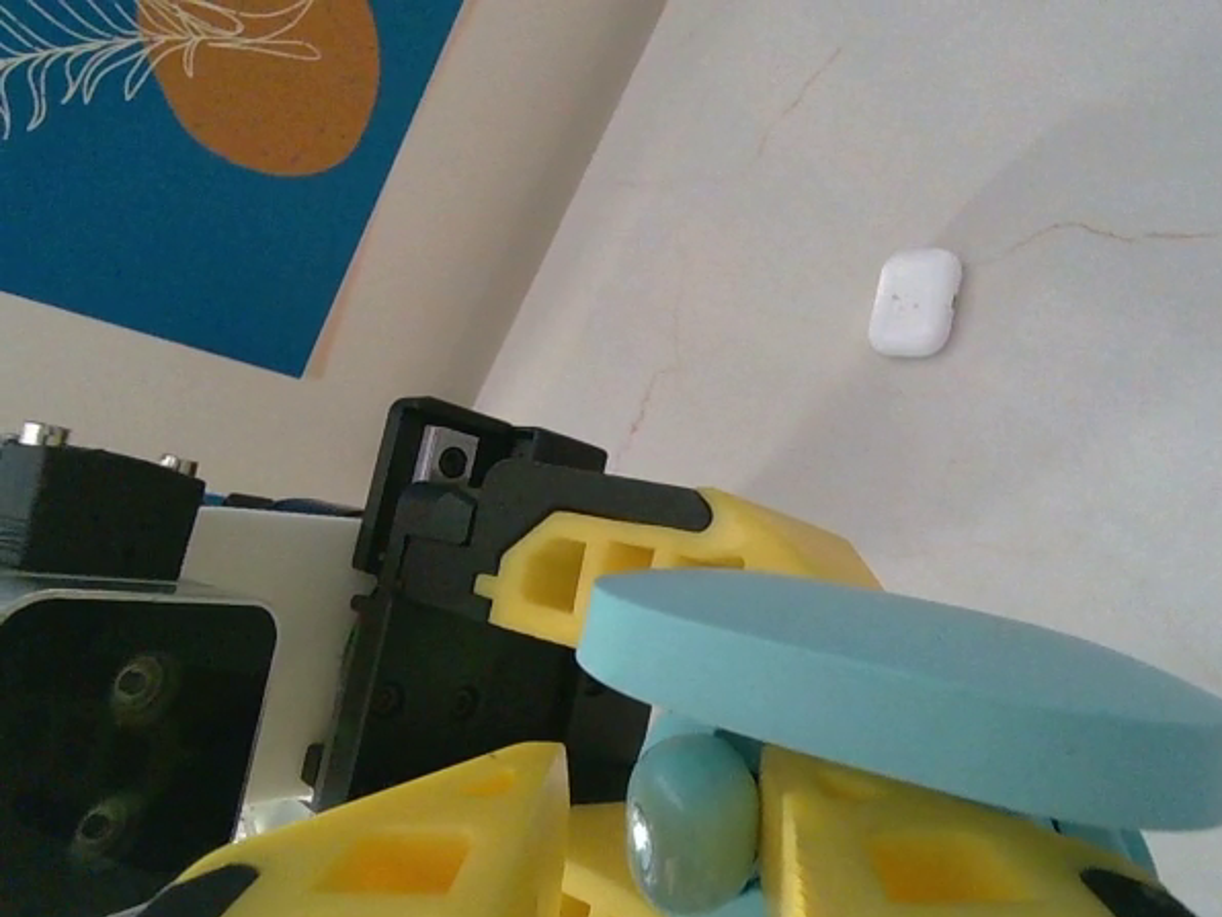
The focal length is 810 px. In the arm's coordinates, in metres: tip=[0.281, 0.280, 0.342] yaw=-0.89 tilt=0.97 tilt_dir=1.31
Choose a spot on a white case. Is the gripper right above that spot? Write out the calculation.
White case: at (915, 302)
Spot straight below the gripper: (663, 781)
Gap right in the image ~ -0.084 m, ignoring height (the point only appears right of the landing spot because of the viewpoint)
Gap up in the image ~ 0.221 m
Image right, in the arm's axes = (cos(yaw), sin(yaw)) = (cos(-0.89), sin(-0.89)) = (0.629, -0.777)
Image up, in the arm's axes = (-sin(yaw), cos(yaw)) = (0.777, 0.629)
Move = gap right * image right + gap up * image up = -0.084 * (0.629, -0.777) + 0.221 * (0.777, 0.629) = (0.119, 0.204) m
Goal = tip + move = (0.281, 0.280) + (0.119, 0.204) = (0.400, 0.484) m
Length of the move = sqrt(0.119**2 + 0.204**2) = 0.236 m
Lined up (within 0.02 m)? 0.236 >= 0.02, so no
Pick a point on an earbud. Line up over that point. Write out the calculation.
Earbud: at (694, 821)
Spot straight below the gripper: (663, 781)
Gap right in the image ~ 0.010 m
Gap up in the image ~ -0.003 m
Image right, in the arm's axes = (cos(yaw), sin(yaw)) = (cos(-0.89), sin(-0.89)) = (0.629, -0.777)
Image up, in the arm's axes = (-sin(yaw), cos(yaw)) = (0.777, 0.629)
Move = gap right * image right + gap up * image up = 0.010 * (0.629, -0.777) + (-0.003) * (0.777, 0.629) = (0.004, -0.010) m
Goal = tip + move = (0.281, 0.280) + (0.004, -0.010) = (0.285, 0.270) m
Length of the move = sqrt(0.004**2 + (-0.010)**2) = 0.011 m
Lined up before moving (within 0.02 m)? 0.011 < 0.02, so yes
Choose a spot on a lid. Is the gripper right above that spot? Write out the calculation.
Lid: at (923, 698)
Spot straight below the gripper: (663, 781)
Gap right in the image ~ 0.040 m
Gap up in the image ~ 0.010 m
Image right, in the arm's axes = (cos(yaw), sin(yaw)) = (cos(-0.89), sin(-0.89)) = (0.629, -0.777)
Image up, in the arm's axes = (-sin(yaw), cos(yaw)) = (0.777, 0.629)
Move = gap right * image right + gap up * image up = 0.040 * (0.629, -0.777) + 0.010 * (0.777, 0.629) = (0.033, -0.025) m
Goal = tip + move = (0.281, 0.280) + (0.033, -0.025) = (0.314, 0.255) m
Length of the move = sqrt(0.033**2 + (-0.025)**2) = 0.041 m
Lined up (within 0.02 m)? 0.041 >= 0.02, so no
